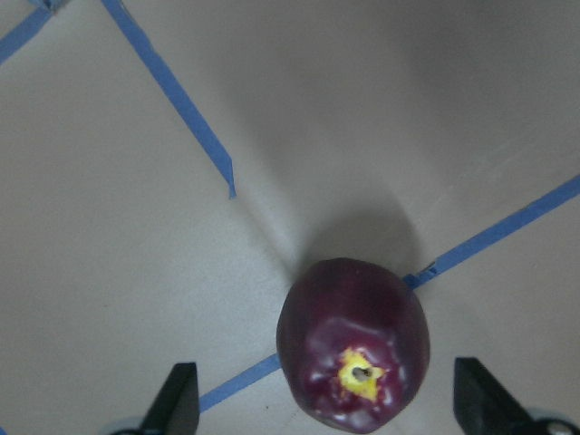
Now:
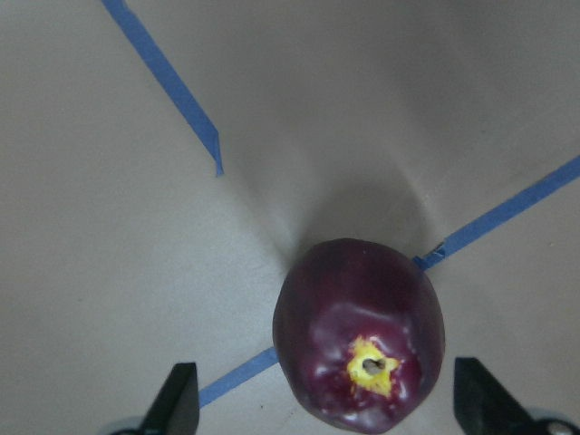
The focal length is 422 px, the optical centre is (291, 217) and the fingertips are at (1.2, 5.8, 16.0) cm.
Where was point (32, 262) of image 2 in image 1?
[63, 270]
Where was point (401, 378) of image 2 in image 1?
[385, 385]
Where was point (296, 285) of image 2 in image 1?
[296, 301]
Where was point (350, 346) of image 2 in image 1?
[340, 356]
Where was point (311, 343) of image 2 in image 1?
[307, 352]
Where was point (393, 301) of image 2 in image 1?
[381, 317]
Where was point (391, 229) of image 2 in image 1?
[386, 250]
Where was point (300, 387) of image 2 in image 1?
[298, 390]
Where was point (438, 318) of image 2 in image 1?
[423, 332]
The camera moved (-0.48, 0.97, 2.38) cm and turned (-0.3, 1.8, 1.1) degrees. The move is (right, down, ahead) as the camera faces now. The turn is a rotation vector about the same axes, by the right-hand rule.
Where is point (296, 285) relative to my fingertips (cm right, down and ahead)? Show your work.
In image 1: (296, 301)
Lens distortion: small, but the shift is too small to rely on once the turn is undone
Depth by eye ≈ 18.1 cm
Right of the camera = (x − centre x) × depth ÷ focal length = (296 − 291) × 18.1 ÷ 422 = 0.2 cm
Down from the camera = (y − centre y) × depth ÷ focal length = (285 − 217) × 18.1 ÷ 422 = 2.9 cm
Offset = (right, down, depth) − fingertips = (0.2, 2.9, 18.1) − (1.2, 5.8, 16.0) = (-1.0, -2.9, 2.1) cm
If I closed now, would that point be between the fingertips? no
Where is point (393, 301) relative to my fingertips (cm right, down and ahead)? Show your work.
In image 1: (381, 317)
Lens distortion: small
With the camera's turn undone = (381, 317) rotated by (0.3, -1.8, -1.1) degrees = (369, 312)
Parallax in x = 369 − 393 = -24 px
Pixels from centre = 369 − 291 = 78 px
Depth = (focal length × move right − pixels from centre × move ahead) ÷ parallax = (422 × (-0.48) − 78 × 2.38) ÷ (-24) = (-202.56 − 185.64) ÷ (-24) = -388.2 ÷ (-24) = 16.2 cm
Right of the camera = (x − centre x) × depth ÷ focal length = (393 − 291) × 16.2 ÷ 422 = 3.9 cm
Down from the camera = (y − centre y) × depth ÷ focal length = (301 − 217) × 16.2 ÷ 422 = 3.2 cm
Offset = (right, down, depth) − fingertips = (3.9, 3.2, 16.2) − (1.2, 5.8, 16.0) = (2.7, -2.6, 0.2) cm
If I closed now, would that point be between the fingertips? no
